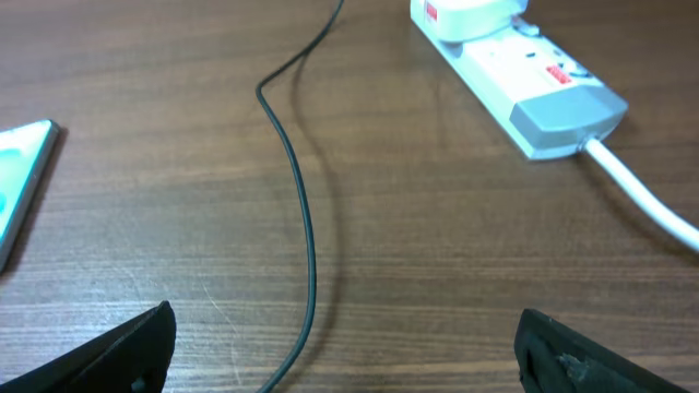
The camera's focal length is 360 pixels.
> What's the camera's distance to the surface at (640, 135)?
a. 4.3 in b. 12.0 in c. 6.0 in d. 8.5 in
d
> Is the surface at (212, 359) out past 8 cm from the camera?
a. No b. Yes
b
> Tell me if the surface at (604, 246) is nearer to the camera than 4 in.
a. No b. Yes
a
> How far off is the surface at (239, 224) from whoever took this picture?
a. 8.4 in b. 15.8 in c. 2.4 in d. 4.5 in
a
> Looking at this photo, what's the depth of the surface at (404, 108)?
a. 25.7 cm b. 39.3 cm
a
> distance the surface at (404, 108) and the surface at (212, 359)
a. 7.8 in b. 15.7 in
a
